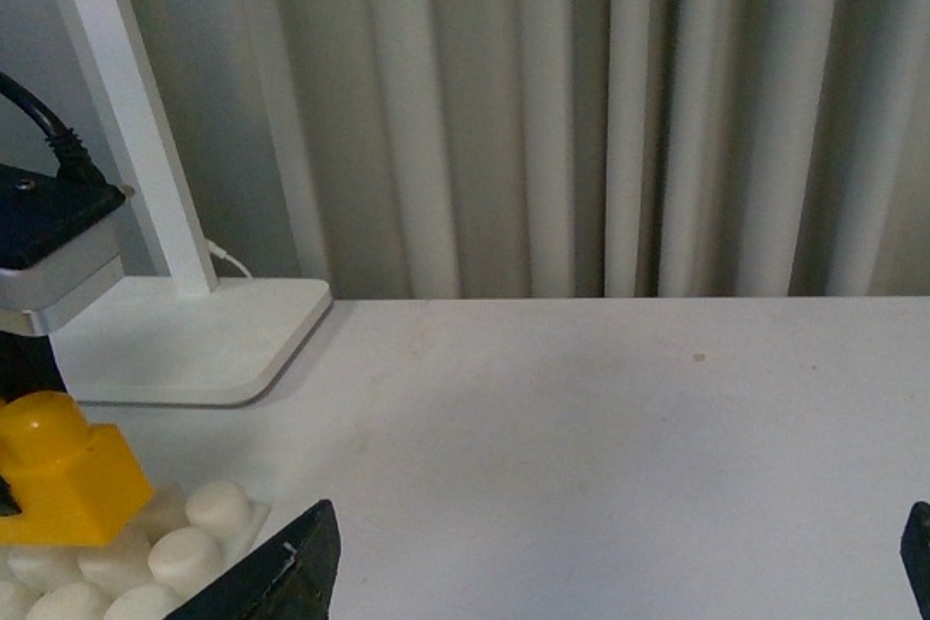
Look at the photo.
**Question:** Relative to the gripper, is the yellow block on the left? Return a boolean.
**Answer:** True

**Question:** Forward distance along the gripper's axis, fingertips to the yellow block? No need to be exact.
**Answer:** 103 millimetres.

